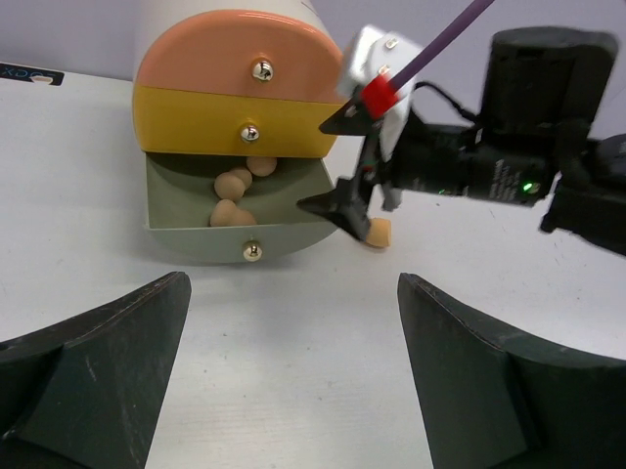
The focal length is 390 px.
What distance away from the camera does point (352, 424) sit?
399 millimetres

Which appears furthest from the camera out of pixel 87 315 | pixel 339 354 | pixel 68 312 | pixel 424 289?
pixel 339 354

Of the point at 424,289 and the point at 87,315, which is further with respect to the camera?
the point at 424,289

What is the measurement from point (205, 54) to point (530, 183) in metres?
0.287

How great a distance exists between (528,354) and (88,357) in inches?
3.55

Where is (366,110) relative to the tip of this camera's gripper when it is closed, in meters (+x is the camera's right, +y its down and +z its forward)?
(0.044, -0.099, 0.097)

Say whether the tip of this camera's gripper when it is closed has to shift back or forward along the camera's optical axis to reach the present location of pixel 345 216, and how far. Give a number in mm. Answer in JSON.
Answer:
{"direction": "forward", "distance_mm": 151}

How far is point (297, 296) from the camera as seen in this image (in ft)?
1.545

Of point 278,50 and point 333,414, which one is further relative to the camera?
point 333,414

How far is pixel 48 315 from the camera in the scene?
0.378 metres

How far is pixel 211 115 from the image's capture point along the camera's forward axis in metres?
0.392

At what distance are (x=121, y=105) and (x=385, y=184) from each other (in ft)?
1.539

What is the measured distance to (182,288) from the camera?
147 mm

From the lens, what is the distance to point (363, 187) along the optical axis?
294mm

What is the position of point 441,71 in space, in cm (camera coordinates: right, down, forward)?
(24.7, -30.3, 69.3)

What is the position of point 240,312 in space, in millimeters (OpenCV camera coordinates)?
(-75, 84, 438)

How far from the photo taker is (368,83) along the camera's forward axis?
9.19 inches

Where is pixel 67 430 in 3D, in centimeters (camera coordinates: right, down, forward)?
(-4.8, 3.9, 7.7)

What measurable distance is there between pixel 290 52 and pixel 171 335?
12.16 inches

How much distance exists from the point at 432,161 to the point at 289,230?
181mm

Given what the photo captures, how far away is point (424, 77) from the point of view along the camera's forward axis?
27.49 inches

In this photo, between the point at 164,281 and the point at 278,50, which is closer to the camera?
the point at 164,281

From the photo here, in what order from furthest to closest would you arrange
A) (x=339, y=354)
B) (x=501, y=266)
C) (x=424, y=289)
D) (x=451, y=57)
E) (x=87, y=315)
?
(x=451, y=57), (x=501, y=266), (x=339, y=354), (x=424, y=289), (x=87, y=315)

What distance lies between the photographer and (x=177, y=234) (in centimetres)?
37.5

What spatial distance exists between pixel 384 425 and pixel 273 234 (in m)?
0.238

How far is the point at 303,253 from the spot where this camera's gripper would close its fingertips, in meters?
0.362

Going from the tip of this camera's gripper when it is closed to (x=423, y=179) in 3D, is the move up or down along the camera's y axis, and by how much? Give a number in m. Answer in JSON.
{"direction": "up", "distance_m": 0.063}
